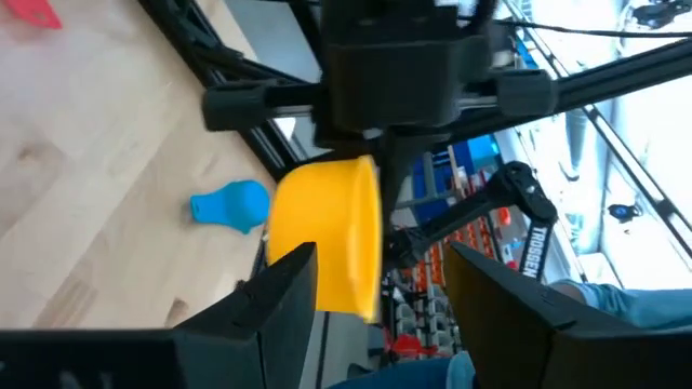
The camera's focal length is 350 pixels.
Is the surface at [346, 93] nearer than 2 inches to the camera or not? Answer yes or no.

No.

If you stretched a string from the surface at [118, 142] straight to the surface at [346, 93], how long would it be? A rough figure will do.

11 inches.

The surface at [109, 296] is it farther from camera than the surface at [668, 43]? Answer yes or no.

No.

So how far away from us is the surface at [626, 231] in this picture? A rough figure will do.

164 inches.

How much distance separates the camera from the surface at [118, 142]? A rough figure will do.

13 inches.

